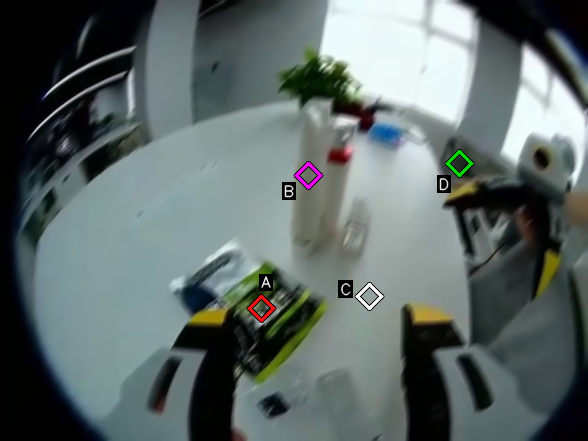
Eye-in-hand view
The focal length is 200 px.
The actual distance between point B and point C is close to 15.9cm.
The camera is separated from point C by 22.0cm.
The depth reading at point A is 19.2cm.
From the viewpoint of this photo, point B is 16.7cm away.
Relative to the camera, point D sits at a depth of 147.6cm.
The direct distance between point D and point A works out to 213.4cm.
